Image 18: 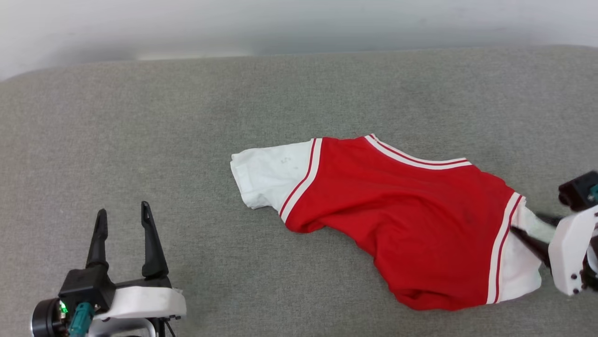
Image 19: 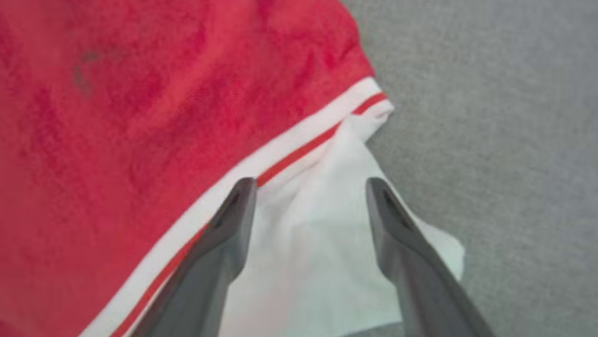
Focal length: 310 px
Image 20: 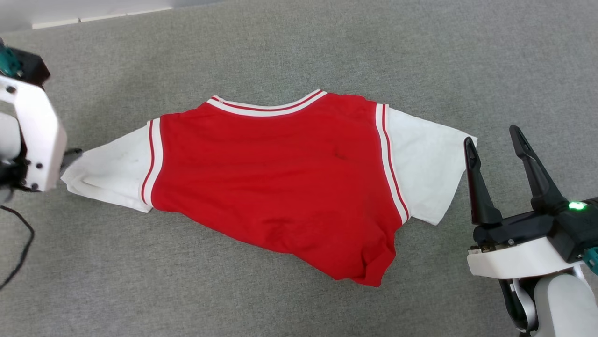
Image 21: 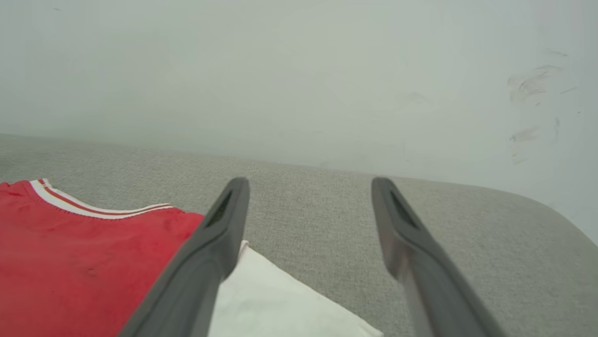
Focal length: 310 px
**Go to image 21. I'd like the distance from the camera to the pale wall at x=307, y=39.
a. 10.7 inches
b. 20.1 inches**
b

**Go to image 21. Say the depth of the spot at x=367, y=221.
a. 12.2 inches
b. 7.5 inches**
a

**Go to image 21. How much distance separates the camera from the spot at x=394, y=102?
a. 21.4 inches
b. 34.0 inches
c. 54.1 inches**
a

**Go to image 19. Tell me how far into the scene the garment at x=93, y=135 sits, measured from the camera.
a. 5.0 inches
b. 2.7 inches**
a

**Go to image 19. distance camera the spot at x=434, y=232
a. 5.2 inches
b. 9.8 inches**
a

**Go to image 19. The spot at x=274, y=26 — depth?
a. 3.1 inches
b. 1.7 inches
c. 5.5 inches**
c

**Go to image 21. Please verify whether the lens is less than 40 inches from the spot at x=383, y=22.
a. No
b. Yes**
b

